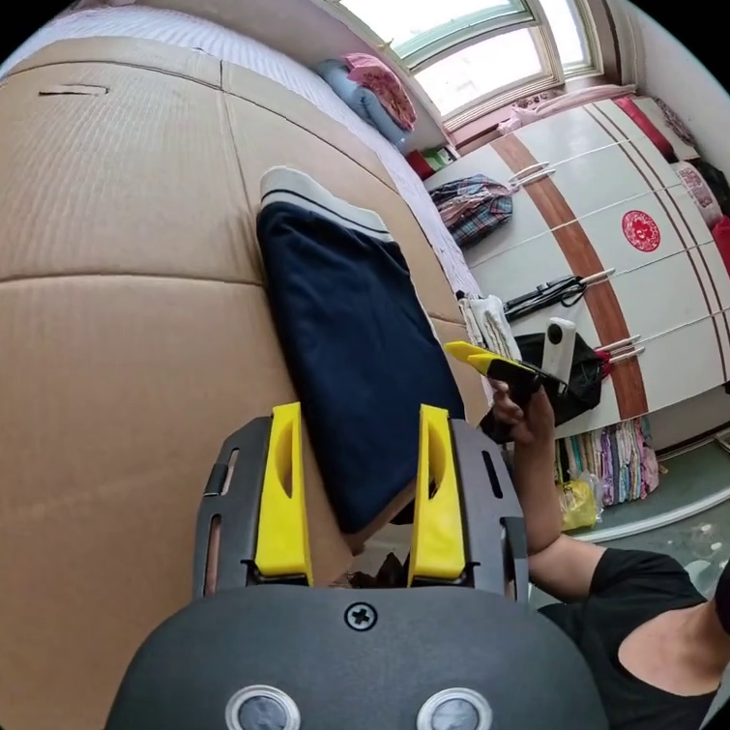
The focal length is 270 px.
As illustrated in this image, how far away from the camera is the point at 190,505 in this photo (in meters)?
0.182

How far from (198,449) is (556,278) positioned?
294.1cm

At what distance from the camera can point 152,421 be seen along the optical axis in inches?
7.32

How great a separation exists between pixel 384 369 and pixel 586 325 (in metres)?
2.600

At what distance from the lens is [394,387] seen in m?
0.433

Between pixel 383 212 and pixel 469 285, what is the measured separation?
2.917 ft

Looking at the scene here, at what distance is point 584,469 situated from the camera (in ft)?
6.637

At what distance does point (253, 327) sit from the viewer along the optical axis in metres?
0.308

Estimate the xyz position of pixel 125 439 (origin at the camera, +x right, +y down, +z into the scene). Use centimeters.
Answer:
(-19.5, 5.3, 16.2)

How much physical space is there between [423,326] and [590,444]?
2.606 meters

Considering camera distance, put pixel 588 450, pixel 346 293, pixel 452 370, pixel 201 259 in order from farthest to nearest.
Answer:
pixel 588 450, pixel 452 370, pixel 346 293, pixel 201 259

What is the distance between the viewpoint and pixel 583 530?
5.637 ft

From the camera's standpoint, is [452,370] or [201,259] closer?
[201,259]

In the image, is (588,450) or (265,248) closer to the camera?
(265,248)

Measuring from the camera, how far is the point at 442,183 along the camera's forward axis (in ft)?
8.929

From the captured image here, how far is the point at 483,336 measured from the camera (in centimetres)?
115.0

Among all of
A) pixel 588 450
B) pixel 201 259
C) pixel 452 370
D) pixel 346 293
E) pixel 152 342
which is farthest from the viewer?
pixel 588 450

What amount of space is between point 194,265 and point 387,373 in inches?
12.22

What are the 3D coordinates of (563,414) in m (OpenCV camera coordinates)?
(1.758, 0.369, 2.018)

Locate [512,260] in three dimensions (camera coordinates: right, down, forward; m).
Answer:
(1.468, -1.080, 2.436)

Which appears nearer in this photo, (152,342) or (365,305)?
(152,342)

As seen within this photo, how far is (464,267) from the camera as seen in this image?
177.7 centimetres

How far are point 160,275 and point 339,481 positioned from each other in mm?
308
